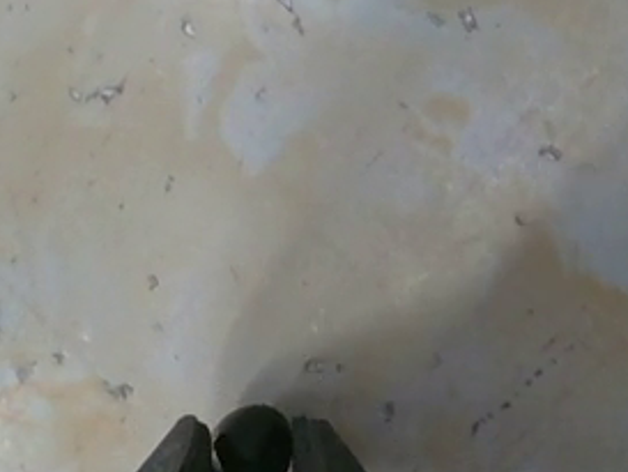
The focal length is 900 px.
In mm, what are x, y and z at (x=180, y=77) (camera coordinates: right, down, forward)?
(-22, -26, 152)

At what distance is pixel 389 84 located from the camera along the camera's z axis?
13.7cm

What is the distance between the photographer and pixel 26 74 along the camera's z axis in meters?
0.166

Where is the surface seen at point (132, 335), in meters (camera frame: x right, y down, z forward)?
(-0.033, 0.018, 0.163)

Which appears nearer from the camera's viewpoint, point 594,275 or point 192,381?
point 594,275

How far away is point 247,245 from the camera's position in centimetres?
15.1

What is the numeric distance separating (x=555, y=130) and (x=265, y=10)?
49 millimetres

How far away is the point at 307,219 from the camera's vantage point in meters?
0.146

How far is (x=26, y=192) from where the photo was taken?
0.169 m

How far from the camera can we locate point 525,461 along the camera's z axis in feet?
0.444

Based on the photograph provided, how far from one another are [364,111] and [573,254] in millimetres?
38

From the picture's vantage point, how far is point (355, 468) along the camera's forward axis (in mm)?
115

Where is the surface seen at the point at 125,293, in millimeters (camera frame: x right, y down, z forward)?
(-34, 10, 163)

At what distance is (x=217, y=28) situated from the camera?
0.148 metres

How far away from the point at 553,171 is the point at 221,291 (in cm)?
5.8

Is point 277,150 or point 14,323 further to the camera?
point 14,323

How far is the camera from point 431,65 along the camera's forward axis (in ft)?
0.441

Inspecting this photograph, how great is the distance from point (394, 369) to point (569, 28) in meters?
0.056

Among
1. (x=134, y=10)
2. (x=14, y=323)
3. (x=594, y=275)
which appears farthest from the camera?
(x=14, y=323)

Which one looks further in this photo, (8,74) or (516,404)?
(8,74)

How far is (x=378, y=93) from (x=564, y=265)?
0.038 metres

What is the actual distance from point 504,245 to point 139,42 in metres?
0.070

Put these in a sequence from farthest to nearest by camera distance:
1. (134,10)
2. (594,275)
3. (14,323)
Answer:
(14,323) → (134,10) → (594,275)
